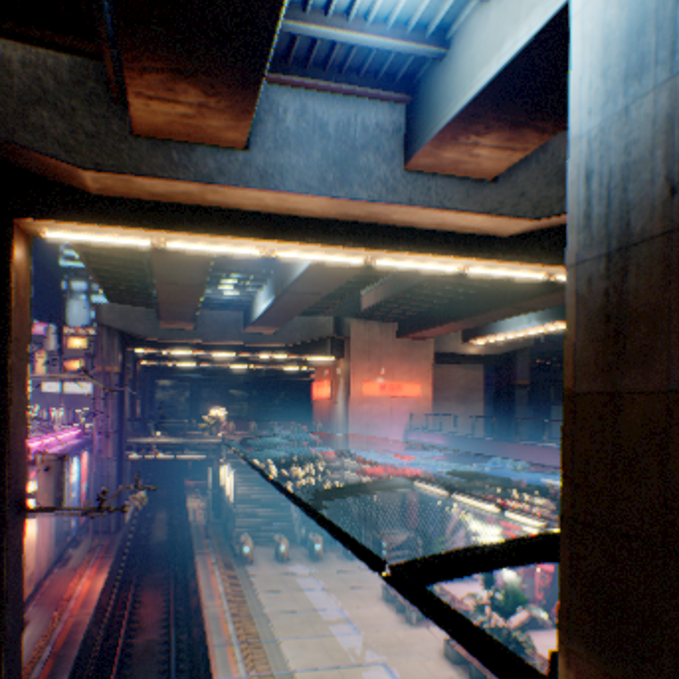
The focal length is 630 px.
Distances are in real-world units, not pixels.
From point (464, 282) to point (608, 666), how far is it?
27355mm

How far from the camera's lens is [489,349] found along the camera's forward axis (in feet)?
162

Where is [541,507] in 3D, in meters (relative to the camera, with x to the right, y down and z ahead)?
(8.11, 6.82, 24.72)

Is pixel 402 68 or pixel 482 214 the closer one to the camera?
pixel 402 68

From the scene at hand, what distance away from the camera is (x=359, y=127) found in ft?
44.7

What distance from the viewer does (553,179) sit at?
1470 cm

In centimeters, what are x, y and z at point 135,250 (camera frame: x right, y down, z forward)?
(-857, -360, 2735)

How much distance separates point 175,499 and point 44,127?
5613 centimetres

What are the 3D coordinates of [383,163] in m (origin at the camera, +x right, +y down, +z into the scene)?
(0.92, -3.60, 13.68)

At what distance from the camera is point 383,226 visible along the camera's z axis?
15.1 meters

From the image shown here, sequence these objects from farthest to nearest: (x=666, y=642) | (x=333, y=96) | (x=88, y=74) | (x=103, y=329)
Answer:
(x=103, y=329) → (x=333, y=96) → (x=88, y=74) → (x=666, y=642)

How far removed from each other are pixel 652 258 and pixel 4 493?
12191 millimetres

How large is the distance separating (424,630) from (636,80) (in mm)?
22162

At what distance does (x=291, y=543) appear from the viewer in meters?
39.1

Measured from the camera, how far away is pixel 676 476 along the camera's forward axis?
576cm

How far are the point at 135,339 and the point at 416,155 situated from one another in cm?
3485

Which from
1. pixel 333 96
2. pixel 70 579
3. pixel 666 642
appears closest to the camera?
pixel 666 642

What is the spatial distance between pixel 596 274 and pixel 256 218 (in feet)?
28.8

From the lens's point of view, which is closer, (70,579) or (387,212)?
(387,212)

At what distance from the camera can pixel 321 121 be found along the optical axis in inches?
529

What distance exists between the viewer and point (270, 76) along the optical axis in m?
12.8

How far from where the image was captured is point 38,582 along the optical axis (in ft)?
92.7

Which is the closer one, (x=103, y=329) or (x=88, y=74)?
(x=88, y=74)
